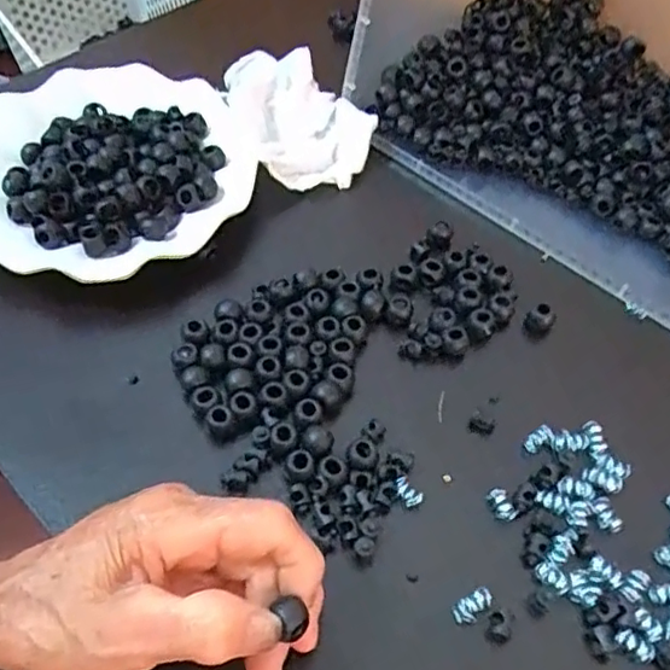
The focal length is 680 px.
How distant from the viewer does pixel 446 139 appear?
0.446 m

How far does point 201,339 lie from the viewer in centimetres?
35.4

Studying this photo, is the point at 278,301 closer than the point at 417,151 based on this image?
Yes

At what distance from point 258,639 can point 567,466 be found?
0.168m

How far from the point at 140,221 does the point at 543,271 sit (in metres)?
0.235

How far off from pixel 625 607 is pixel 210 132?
1.146ft

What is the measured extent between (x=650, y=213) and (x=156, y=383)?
0.305 meters

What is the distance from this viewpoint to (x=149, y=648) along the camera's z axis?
8.76 inches

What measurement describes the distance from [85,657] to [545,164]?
1.234 ft

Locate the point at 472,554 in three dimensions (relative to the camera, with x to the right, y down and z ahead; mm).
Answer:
(61, 97, 304)

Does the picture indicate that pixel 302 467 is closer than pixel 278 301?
Yes

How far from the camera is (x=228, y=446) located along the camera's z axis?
1.100 ft

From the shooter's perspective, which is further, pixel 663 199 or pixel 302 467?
pixel 663 199

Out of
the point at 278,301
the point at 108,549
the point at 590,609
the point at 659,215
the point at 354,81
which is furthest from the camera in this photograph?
the point at 354,81

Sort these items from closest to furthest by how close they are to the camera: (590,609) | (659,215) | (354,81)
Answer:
(590,609)
(659,215)
(354,81)

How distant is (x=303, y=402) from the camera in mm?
333

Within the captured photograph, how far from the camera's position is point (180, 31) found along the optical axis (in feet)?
2.045

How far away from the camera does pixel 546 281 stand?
0.394m

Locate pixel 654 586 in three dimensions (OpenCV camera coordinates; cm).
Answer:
(13.7, 10.7, 29.5)

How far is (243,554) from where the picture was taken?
0.250m

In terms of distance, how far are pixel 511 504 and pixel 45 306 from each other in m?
0.265

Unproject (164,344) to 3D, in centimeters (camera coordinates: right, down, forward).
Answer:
(-8.9, 0.5, 35.5)

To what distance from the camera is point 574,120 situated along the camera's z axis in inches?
17.82
